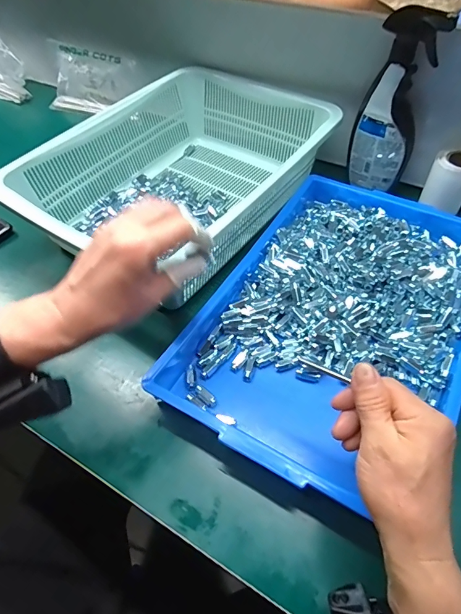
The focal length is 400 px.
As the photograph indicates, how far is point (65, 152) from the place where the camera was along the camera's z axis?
23.12 inches

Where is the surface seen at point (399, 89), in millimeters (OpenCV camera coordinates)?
(227, -291, 530)

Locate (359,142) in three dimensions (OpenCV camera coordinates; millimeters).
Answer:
(198, -251, 602)

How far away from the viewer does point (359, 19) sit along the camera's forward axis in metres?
0.529

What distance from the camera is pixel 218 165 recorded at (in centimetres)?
71.9

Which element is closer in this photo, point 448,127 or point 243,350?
point 243,350

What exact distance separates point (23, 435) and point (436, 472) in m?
1.243

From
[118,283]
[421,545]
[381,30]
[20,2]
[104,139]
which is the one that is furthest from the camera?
[20,2]

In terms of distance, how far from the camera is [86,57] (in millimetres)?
797

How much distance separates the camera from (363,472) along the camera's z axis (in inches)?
10.74

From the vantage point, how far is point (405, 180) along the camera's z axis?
0.618 m

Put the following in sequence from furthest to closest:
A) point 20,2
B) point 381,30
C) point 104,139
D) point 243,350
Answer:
1. point 20,2
2. point 104,139
3. point 381,30
4. point 243,350

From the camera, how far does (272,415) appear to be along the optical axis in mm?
431

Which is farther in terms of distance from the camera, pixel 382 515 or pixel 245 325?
pixel 245 325

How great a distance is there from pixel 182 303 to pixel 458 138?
0.456 metres

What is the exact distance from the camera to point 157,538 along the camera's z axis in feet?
3.218

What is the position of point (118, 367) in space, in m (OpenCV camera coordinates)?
(-0.134, 0.073, 0.476)

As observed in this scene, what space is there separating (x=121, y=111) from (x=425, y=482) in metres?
0.646

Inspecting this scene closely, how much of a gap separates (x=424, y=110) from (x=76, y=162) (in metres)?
0.510

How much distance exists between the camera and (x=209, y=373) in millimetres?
453

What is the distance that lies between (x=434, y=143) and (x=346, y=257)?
24.1 centimetres

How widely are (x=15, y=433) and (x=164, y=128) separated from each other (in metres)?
0.990

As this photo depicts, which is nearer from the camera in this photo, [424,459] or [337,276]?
[424,459]
